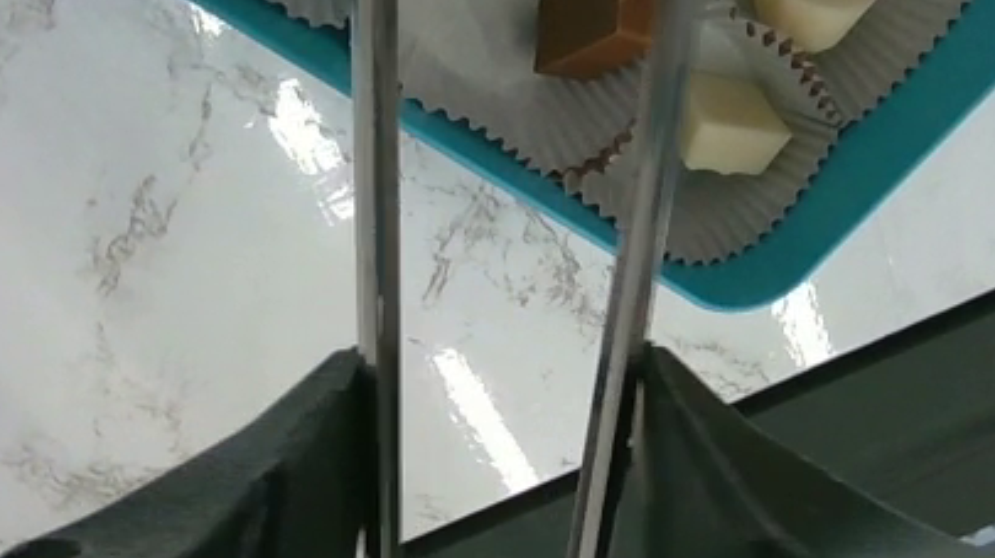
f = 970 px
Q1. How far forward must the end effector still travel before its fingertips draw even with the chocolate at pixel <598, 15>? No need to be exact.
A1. around 4 in

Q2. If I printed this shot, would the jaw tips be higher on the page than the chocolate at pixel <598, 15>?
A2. no

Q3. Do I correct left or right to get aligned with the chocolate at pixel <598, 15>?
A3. right

